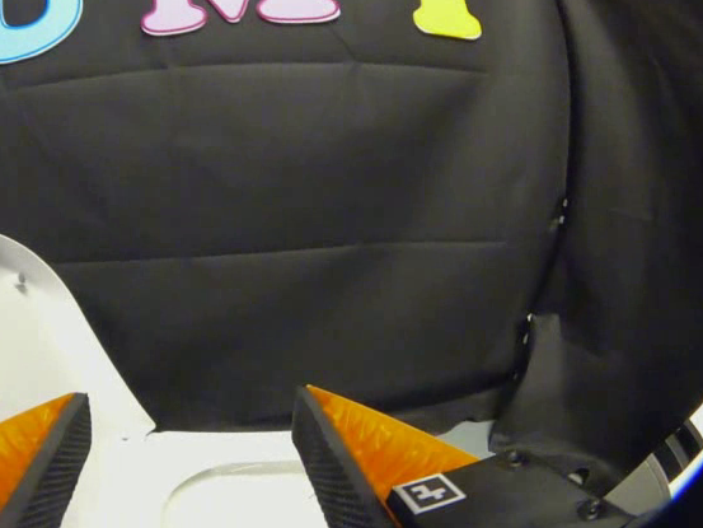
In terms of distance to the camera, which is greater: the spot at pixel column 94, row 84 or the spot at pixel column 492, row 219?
the spot at pixel column 492, row 219

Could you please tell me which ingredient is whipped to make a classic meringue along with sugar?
Egg whites

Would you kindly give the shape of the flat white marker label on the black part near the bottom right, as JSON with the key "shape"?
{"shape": "quadrilateral"}

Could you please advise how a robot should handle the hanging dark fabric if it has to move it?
Pinch gently and avoid tugging

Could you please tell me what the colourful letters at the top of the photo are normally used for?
Spelling out words as decoration

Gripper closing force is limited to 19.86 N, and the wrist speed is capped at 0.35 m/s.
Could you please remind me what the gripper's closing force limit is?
The gripper's closing force is limited to 19.86 N.

